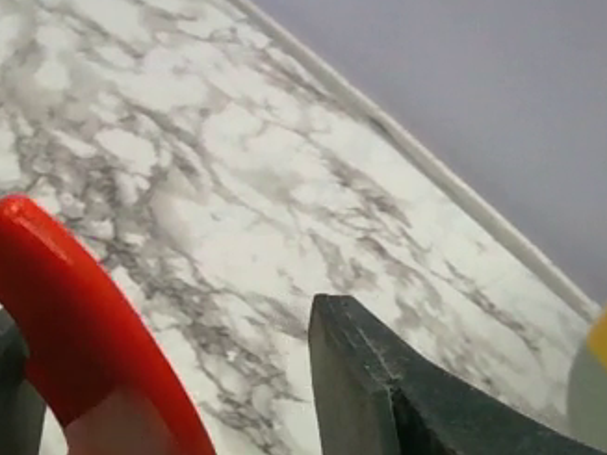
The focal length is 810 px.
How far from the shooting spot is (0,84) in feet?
2.07

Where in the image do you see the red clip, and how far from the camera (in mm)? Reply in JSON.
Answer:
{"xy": [104, 394], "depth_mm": 116}

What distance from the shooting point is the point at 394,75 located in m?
0.80

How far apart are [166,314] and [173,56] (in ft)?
1.01

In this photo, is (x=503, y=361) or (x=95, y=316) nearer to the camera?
(x=95, y=316)

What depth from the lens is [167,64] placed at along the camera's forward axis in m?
0.74

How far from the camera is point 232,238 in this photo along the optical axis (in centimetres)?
60.8

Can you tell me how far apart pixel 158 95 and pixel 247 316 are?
24.2 centimetres

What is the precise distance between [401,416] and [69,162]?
1.792 ft

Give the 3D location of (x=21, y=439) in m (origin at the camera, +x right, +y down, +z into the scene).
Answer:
(-0.043, 0.032, 0.118)

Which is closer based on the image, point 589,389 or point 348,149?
point 589,389

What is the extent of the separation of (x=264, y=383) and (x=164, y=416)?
417 mm

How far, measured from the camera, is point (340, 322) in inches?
5.13

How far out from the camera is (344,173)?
71.8cm

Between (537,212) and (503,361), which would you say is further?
(537,212)

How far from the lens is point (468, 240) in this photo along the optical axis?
0.71 metres

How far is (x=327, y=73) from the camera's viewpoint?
82.7cm

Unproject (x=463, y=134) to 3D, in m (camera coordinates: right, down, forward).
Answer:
(0.146, -0.087, 0.767)
